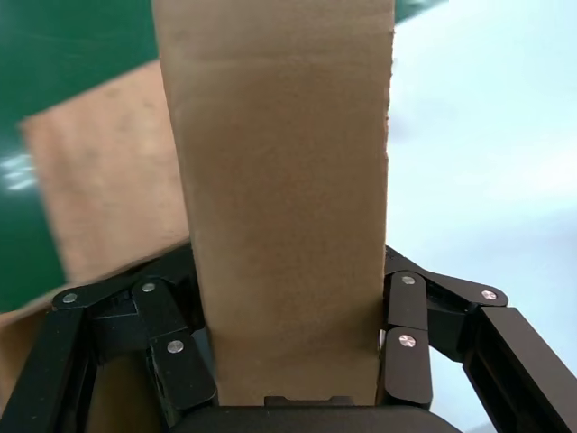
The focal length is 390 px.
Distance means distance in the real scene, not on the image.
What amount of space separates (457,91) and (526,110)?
101mm

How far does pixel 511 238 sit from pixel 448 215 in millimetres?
98

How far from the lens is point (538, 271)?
1.978 ft

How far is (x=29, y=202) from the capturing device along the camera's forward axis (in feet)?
1.96

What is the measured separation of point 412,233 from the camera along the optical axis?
0.60 metres

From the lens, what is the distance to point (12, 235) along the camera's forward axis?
0.60 metres

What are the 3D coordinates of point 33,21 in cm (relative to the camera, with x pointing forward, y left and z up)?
(58.0, 39.8, 30.6)

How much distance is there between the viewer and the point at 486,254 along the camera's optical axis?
60.1cm

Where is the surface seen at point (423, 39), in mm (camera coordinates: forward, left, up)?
(586, -194, 257)

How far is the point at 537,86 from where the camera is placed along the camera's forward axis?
591 mm

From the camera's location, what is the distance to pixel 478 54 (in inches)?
23.16

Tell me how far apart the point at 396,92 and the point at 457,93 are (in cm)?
8.8

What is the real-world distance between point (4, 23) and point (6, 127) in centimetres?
16.3

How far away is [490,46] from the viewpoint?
23.16 inches

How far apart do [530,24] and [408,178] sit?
27.3cm

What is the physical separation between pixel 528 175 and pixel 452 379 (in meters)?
0.32

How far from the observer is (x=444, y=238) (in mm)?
599

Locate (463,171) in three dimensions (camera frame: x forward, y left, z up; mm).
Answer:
(595, -254, 65)
